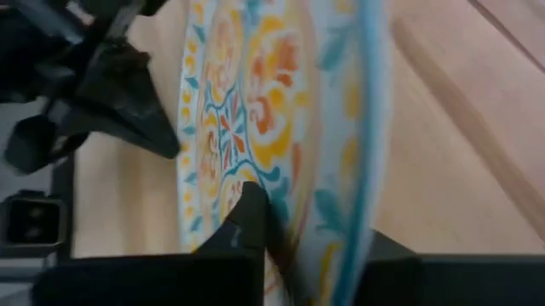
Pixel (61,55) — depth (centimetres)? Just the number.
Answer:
16.5
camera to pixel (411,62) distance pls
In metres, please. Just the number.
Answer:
0.150
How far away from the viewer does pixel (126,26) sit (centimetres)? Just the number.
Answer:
18.2
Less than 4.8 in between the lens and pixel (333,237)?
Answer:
Yes.
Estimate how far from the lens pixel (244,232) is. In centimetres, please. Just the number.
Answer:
6.9
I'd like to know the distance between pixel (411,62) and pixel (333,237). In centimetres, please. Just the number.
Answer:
12.4
